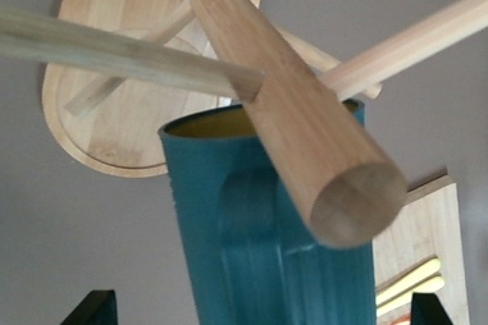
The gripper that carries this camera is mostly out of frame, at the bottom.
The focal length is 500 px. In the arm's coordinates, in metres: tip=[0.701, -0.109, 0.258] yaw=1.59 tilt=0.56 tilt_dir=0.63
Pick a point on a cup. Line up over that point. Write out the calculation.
Cup: pixel (264, 269)
Where the gripper would land: (263, 321)
Error right in the picture ≈ 0.001 m
Error up in the picture ≈ 0.028 m
Picture right, in the arm's axes = (cos(yaw), sin(yaw)) = (cos(1.59), sin(1.59)) = (-0.019, 1.000)
Picture up, in the arm's axes = (-sin(yaw), cos(yaw)) = (-1.000, -0.019)
Move = error right · picture right + error up · picture up = 0.001 · (-0.019, 1.000) + 0.028 · (-1.000, -0.019) = (-0.028, 0.000) m
New position = tip + move = (0.701, -0.109) + (-0.028, 0.000) = (0.673, -0.109) m
Length of the move = √((-0.028)² + 0.000²) = 0.028 m
Lined up already (within 0.02 m)? 0.028 ≥ 0.02, so no
